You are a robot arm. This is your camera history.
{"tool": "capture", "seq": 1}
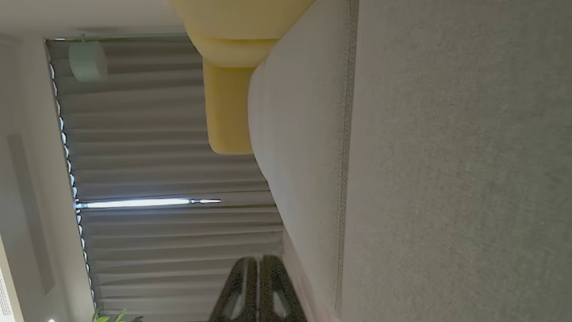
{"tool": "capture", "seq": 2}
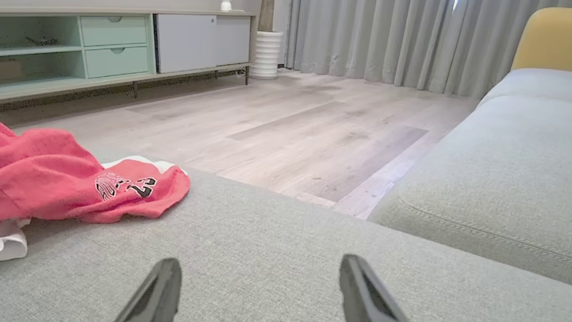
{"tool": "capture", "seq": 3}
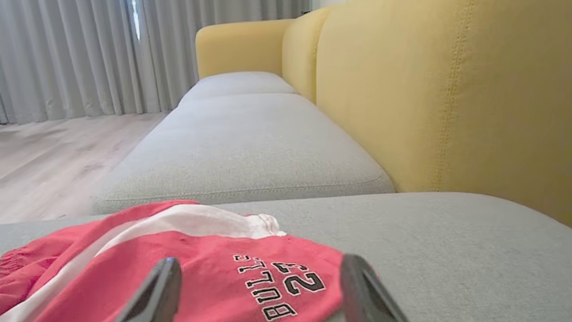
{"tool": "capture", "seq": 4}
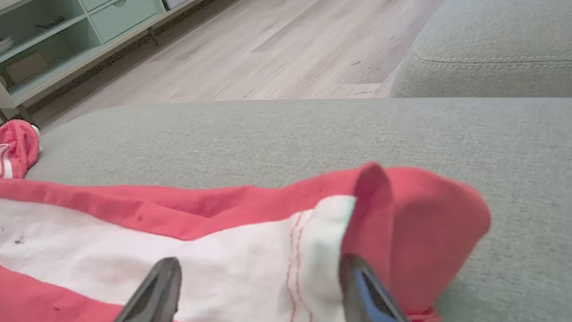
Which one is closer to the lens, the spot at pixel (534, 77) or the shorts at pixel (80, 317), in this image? shorts at pixel (80, 317)
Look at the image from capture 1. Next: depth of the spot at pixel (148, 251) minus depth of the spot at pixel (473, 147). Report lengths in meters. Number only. 3.58
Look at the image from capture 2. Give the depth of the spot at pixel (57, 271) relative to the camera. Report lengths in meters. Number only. 0.26
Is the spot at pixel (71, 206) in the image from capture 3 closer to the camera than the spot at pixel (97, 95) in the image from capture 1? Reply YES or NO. YES
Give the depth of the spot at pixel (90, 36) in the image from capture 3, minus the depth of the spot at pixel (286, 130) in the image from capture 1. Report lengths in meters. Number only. 2.57
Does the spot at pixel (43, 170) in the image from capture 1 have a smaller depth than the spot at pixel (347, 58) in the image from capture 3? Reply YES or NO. NO
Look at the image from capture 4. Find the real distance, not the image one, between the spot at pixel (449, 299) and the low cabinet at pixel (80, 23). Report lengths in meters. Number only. 2.25
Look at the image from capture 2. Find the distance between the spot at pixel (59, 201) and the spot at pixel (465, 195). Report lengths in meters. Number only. 0.50
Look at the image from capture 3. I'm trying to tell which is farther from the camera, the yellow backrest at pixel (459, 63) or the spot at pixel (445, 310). yellow backrest at pixel (459, 63)
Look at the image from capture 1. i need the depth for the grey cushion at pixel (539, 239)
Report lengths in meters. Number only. 0.15
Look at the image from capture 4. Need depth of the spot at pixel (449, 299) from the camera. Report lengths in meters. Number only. 0.15
